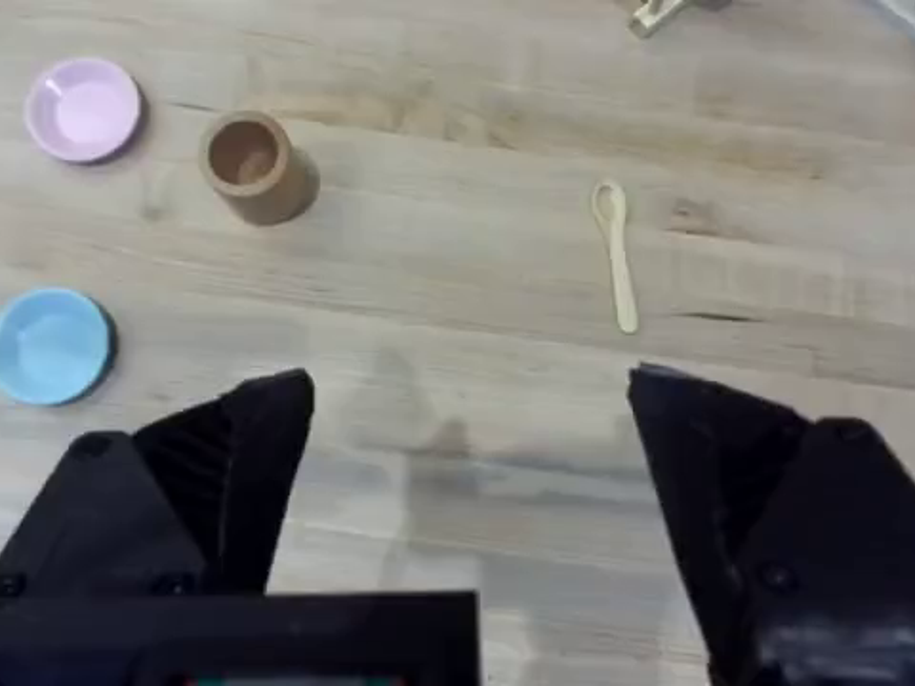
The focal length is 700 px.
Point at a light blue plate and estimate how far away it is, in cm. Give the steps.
Position in the image: (48, 351)
Edge pixels: (50, 288), (50, 404)
Size in pixels = 404 - 288 = 116 px
Actual size ≈ 7.9 cm
Depth = focal length · actual size / size in pixels = 700 · 7.9 / 116 = 47.7 cm
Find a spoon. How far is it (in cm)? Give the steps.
Position in the image: (607, 201)
Edge pixels: (606, 179), (621, 331)
Size in pixels = √((621 - 606)² + (331 - 179)²) = 153 px
Actual size ≈ 11.2 cm
Depth = focal length · actual size / size in pixels = 700 · 11.2 / 153 = 51.2 cm
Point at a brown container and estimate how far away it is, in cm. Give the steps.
Position in the image: (260, 174)
Edge pixels: (217, 120), (293, 215)
Size in pixels = √((293 - 217)² + (215 - 120)²) = 122 px
Actual size ≈ 7.7 cm
Depth = focal length · actual size / size in pixels = 700 · 7.7 / 122 = 44.2 cm
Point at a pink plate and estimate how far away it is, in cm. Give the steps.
Position in the image: (82, 103)
Edge pixels: (25, 109), (140, 109)
Size in pixels = 140 - 25 = 115 px
Actual size ≈ 8.0 cm
Depth = focal length · actual size / size in pixels = 700 · 8.0 / 115 = 48.7 cm
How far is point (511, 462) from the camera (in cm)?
47.3
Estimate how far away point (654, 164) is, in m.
0.511
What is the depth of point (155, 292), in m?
0.482
